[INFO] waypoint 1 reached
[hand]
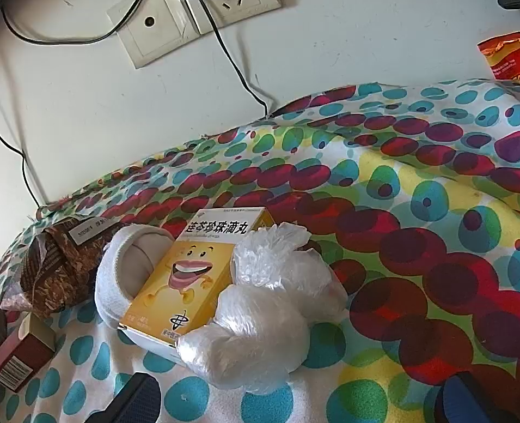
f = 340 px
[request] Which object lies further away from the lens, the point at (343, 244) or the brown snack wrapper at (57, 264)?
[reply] the brown snack wrapper at (57, 264)
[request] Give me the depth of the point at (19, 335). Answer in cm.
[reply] 19.7 cm
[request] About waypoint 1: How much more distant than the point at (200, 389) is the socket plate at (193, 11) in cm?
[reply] 15.4 cm
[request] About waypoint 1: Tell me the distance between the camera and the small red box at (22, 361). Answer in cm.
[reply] 19.1 cm
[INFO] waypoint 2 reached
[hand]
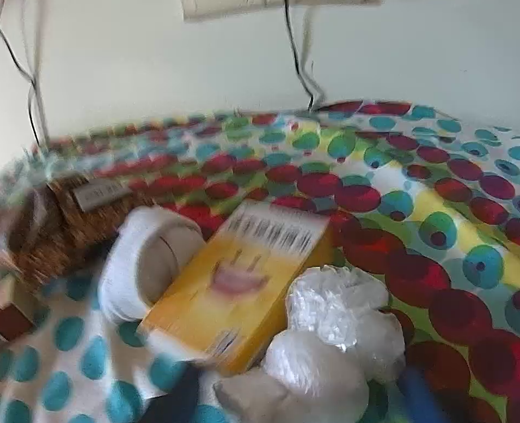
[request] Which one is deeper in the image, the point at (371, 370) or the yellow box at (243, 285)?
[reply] the yellow box at (243, 285)
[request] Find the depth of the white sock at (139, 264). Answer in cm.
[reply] 14.0 cm
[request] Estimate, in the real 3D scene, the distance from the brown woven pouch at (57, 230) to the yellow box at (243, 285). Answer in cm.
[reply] 12.5 cm
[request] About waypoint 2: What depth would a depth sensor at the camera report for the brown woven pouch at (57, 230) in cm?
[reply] 17.7 cm
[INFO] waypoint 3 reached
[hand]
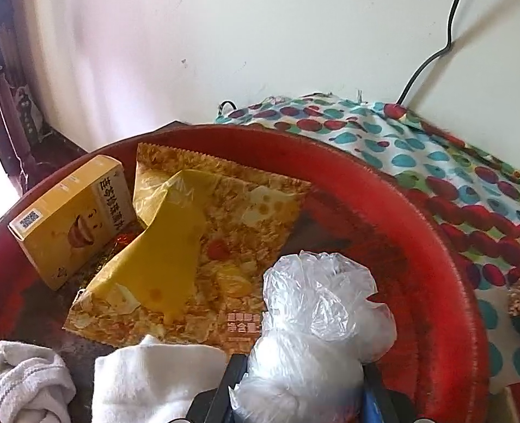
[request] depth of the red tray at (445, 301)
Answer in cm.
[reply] 15.5 cm
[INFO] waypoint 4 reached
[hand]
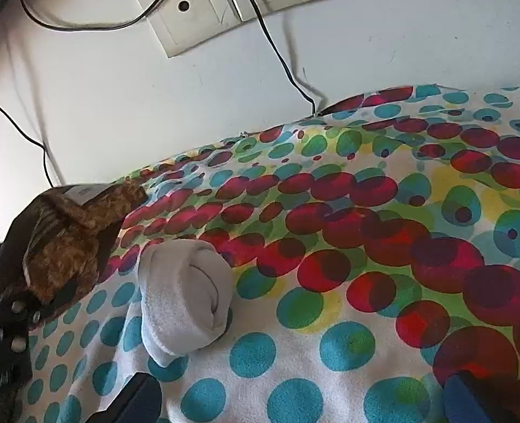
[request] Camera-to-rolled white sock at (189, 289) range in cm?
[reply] 14.2 cm
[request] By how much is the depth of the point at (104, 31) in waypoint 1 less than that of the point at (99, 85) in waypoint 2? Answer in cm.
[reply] 5.1 cm
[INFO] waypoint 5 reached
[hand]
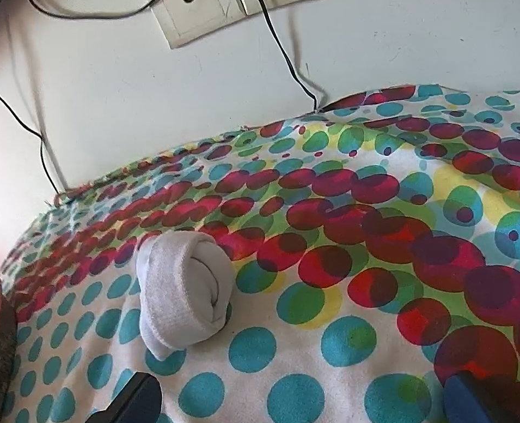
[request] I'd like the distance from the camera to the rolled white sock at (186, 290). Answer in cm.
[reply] 13.6 cm
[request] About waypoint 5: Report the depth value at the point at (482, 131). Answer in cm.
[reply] 20.9 cm
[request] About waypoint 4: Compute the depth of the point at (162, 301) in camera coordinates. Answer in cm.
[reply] 13.8 cm
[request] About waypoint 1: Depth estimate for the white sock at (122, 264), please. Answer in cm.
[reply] 16.9 cm
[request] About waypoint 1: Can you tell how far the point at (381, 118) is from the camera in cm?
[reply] 27.3 cm
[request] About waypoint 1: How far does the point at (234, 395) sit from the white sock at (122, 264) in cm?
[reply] 9.1 cm
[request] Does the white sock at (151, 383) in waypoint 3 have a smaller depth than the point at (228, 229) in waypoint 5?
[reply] yes
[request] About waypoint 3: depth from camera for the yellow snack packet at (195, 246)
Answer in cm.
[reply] 16.4 cm
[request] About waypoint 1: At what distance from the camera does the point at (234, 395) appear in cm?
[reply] 12.9 cm
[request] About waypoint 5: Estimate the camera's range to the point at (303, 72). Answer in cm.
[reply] 30.3 cm
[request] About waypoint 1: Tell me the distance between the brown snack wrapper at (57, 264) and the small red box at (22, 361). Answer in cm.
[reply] 8.4 cm
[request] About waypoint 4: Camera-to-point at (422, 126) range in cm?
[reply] 23.8 cm
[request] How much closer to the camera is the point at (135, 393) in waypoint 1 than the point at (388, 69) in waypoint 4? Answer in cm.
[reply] 19.2 cm
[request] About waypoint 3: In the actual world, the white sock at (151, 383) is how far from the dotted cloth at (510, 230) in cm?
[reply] 29.3 cm
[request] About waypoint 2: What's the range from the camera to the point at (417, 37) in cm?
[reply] 25.5 cm
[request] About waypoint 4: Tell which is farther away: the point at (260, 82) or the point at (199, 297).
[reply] the point at (260, 82)
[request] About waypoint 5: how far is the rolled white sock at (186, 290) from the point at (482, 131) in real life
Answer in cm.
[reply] 23.1 cm
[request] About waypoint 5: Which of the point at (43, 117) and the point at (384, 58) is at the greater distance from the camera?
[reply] the point at (43, 117)
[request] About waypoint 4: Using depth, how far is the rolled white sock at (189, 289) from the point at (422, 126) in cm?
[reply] 21.1 cm
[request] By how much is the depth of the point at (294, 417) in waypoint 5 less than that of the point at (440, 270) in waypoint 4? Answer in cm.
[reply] 2.5 cm
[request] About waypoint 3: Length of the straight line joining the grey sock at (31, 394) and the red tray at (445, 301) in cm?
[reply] 21.5 cm
